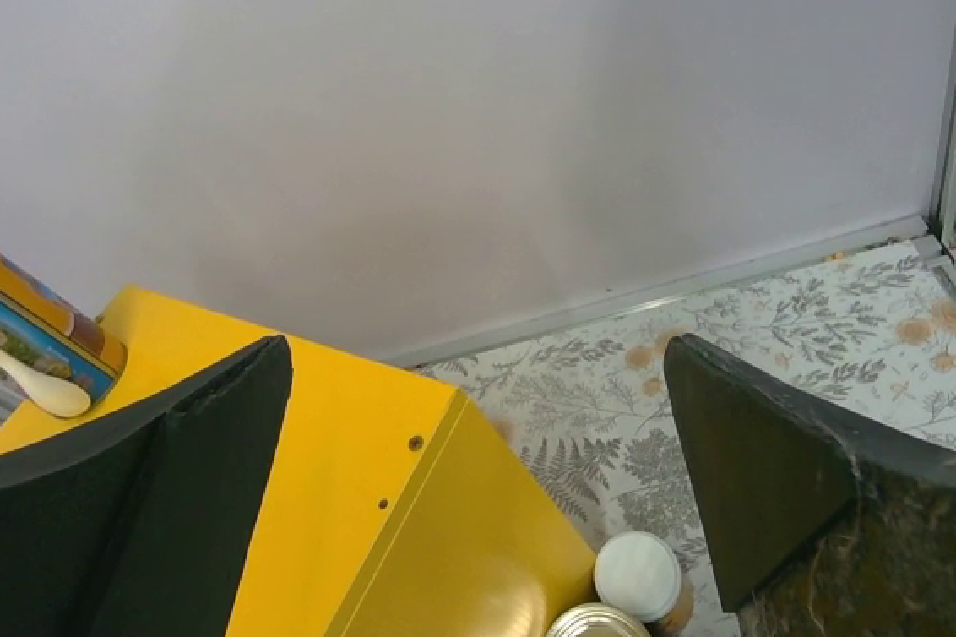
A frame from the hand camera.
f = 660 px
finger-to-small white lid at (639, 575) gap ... 43.5 cm
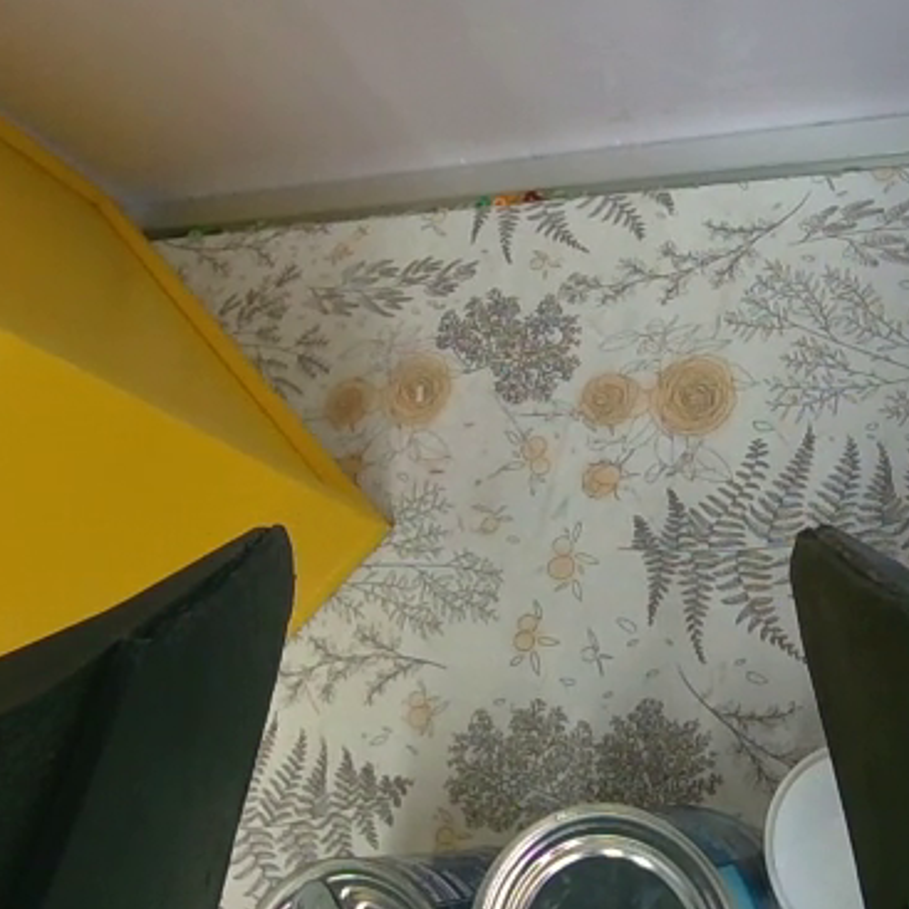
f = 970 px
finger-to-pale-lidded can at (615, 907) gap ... 18.2 cm
